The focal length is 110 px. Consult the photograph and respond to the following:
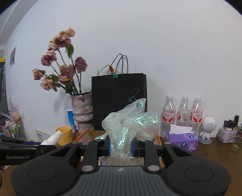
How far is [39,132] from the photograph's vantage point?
103.7cm

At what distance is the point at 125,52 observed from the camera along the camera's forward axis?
54.4cm

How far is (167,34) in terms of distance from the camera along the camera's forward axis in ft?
1.46

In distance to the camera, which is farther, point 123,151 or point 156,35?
point 156,35

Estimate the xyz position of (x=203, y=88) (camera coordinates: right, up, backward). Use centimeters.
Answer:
(42.1, 10.2, -45.2)

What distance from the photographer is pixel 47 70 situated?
2.543 ft

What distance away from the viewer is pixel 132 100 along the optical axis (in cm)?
47.1

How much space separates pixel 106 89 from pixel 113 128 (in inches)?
15.58

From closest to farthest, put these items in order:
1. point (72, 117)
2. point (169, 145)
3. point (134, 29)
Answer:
point (169, 145)
point (134, 29)
point (72, 117)

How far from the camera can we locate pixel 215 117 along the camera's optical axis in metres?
0.45

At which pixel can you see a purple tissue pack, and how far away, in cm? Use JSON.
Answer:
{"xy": [183, 139], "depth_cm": 39.5}

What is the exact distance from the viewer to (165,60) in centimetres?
49.0

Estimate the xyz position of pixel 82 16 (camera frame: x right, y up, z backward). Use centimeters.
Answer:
(-27.3, 65.5, -55.7)

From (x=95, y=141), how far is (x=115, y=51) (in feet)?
1.90

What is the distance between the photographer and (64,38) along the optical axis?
317mm

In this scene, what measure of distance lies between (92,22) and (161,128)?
0.77 metres

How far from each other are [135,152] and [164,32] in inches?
23.51

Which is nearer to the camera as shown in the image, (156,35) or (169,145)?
(169,145)

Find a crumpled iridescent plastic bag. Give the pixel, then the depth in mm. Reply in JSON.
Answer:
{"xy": [130, 124], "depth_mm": 135}

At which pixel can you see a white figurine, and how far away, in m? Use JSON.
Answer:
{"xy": [208, 129], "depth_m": 0.423}
